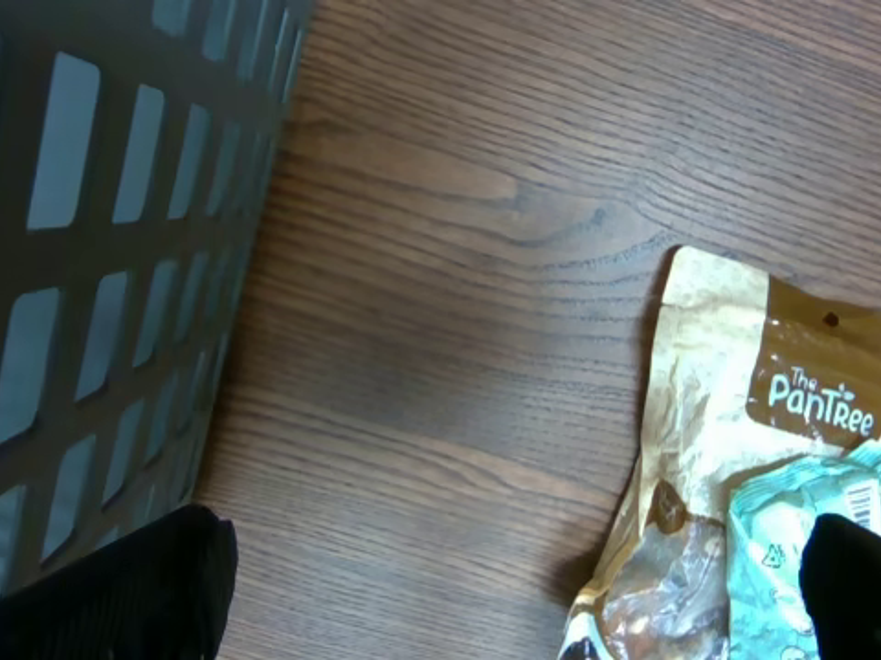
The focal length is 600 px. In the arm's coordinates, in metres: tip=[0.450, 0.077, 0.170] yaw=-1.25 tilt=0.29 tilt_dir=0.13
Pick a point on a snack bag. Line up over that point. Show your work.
Snack bag: at (793, 376)
Spot straight below the gripper: (486, 341)
Offset right in the picture ≈ 0.128 m
Offset up in the picture ≈ -0.010 m
Picture right, in the arm's axes = (cos(yaw), sin(yaw)) = (cos(-1.25), sin(-1.25)) = (0.315, -0.949)
Picture up, in the arm's axes = (-sin(yaw), cos(yaw)) = (0.949, 0.315)
Move = offset right × picture right + offset up × picture up = 0.128 × (0.315, -0.949) + (-0.010) × (0.949, 0.315) = (0.031, -0.125) m
Target = tip + move = (0.450, 0.077) + (0.031, -0.125) = (0.481, -0.048) m
Length of the move = √(0.031² + (-0.125)²) = 0.129 m
Lined up before the move (within 0.02 m)? 0.129 ≥ 0.02, so no
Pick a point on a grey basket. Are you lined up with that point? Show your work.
Grey basket: at (105, 101)
Spot straight below the gripper: (486, 341)
Offset right in the picture ≈ -0.073 m
Offset up in the picture ≈ 0.073 m
Picture right, in the arm's axes = (cos(yaw), sin(yaw)) = (cos(-1.25), sin(-1.25)) = (0.315, -0.949)
Picture up, in the arm's axes = (-sin(yaw), cos(yaw)) = (0.949, 0.315)
Move = offset right × picture right + offset up × picture up = -0.073 × (0.315, -0.949) + 0.073 × (0.949, 0.315) = (0.046, 0.092) m
Target = tip + move = (0.450, 0.077) + (0.046, 0.092) = (0.496, 0.169) m
Length of the move = √(0.046² + 0.092²) = 0.103 m
Lined up (within 0.02 m)? 0.103 ≥ 0.02, so no
